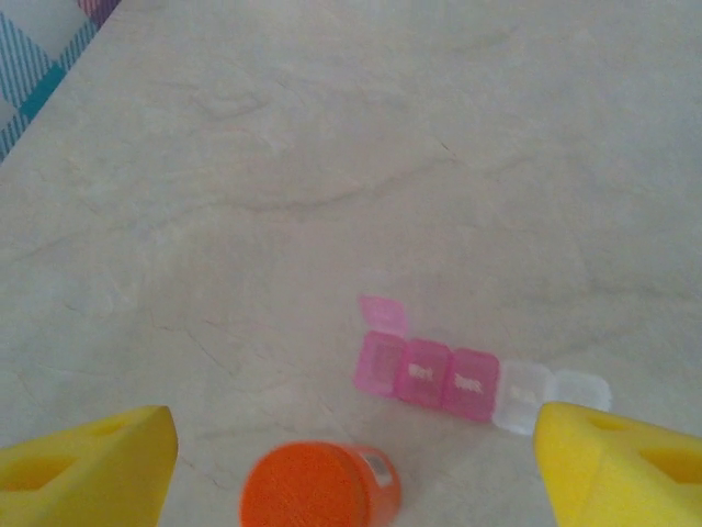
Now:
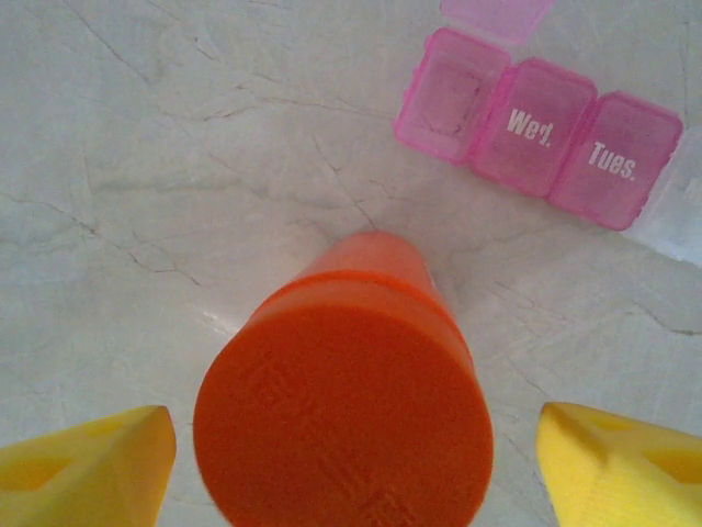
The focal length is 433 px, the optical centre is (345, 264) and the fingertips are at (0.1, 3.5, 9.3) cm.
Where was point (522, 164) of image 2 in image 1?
[422, 391]
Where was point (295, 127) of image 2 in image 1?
[308, 390]
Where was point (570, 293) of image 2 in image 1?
[487, 473]
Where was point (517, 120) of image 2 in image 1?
[412, 369]
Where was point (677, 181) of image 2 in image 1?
[505, 389]
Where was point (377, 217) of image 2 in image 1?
[357, 435]
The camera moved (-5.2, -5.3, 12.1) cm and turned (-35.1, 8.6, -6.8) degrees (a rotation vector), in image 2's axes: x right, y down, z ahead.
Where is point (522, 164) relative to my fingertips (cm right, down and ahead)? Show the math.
Same point in image 1: (422, 391)
Lens distortion: small
Corrected for the turn = (422, 391) rotated by (35.1, -8.6, 6.8) degrees = (355, 122)
Parallax in x = 355 - 522 = -167 px
Pixels from centre = 355 - 345 = 10 px
Depth = (focal length × move right - pixels from centre × move ahead) / parallax = (433 × (-5.2) - 10 × 12.1) / (-167) = (-2251.6 - 121) / (-167) = -2372.6 / (-167) = 14.2 cm
Right of the camera = (x - centre x) × depth / focal length = (522 - 345) × 14.2 / 433 = 5.8 cm
Down from the camera = (y - centre y) × depth / focal length = (164 - 264) × 14.2 / 433 = -3.3 cm
Offset = (right, down, depth) - fingertips = (5.8, -3.3, 14.2) - (0.1, 3.5, 9.3) = (5.7, -6.8, 4.9) cm
Between the fingers? no
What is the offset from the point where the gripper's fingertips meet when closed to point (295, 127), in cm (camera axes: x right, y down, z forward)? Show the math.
Same point in image 1: (308, 390)
Lens distortion: small
Corrected for the turn = (308, 390) rotated by (35.1, -8.6, 6.8) degrees = (239, 106)
Parallax in x = 239 - 295 = -56 px
Pixels from centre = 239 - 345 = -106 px
Depth = (focal length × move right - pixels from centre × move ahead) / parallax = (433 × (-5.2) - (-106) × 12.1) / (-56) = (-2251.6 - (-1282.6)) / (-56) = -969 / (-56) = 17.3 cm
Right of the camera = (x - centre x) × depth / focal length = (295 - 345) × 17.3 / 433 = -2.0 cm
Down from the camera = (y - centre y) × depth / focal length = (127 - 264) × 17.3 / 433 = -5.5 cm
Offset = (right, down, depth) - fingertips = (-2.0, -5.5, 17.3) - (0.1, 3.5, 9.3) = (-2.1, -9.0, 8.0) cm
Between the fingers? no
